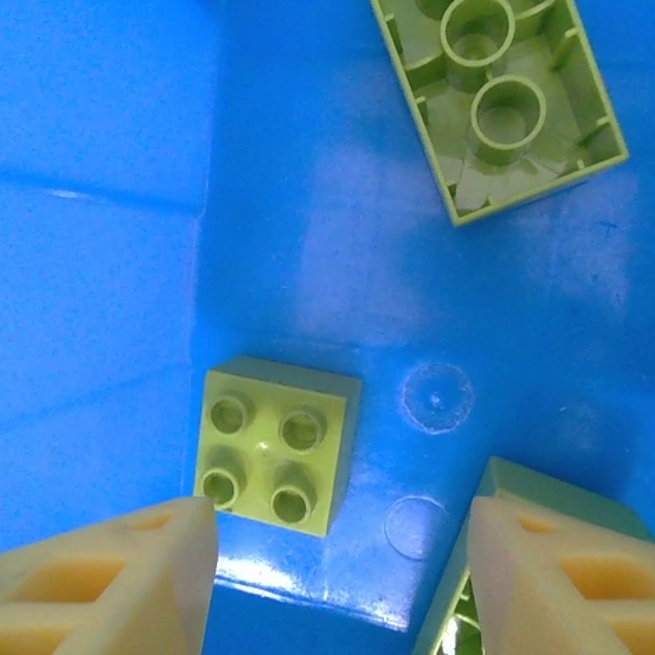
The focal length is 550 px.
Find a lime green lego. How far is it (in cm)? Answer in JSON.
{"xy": [495, 64], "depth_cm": 10.7}
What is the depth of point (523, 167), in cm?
11.3
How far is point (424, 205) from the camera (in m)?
0.123
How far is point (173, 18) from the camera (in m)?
0.109
